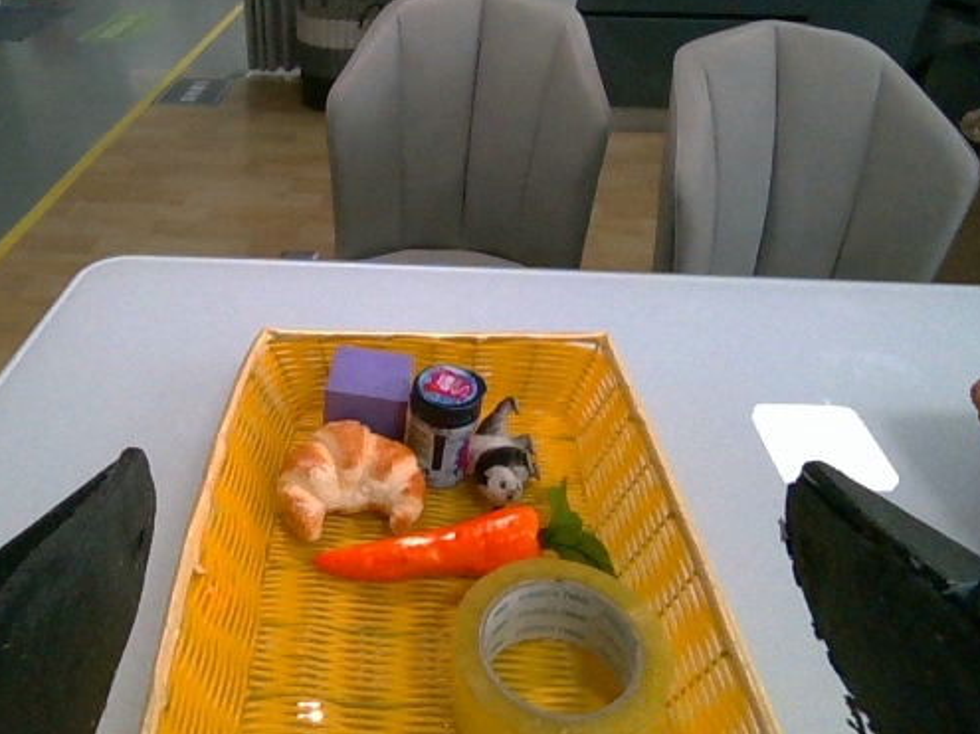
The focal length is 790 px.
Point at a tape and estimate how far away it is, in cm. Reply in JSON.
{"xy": [539, 598], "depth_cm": 44.2}
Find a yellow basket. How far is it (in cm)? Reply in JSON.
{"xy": [294, 671], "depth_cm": 43.6}
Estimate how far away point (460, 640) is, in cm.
40.4
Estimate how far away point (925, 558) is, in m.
0.079
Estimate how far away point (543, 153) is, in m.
1.207
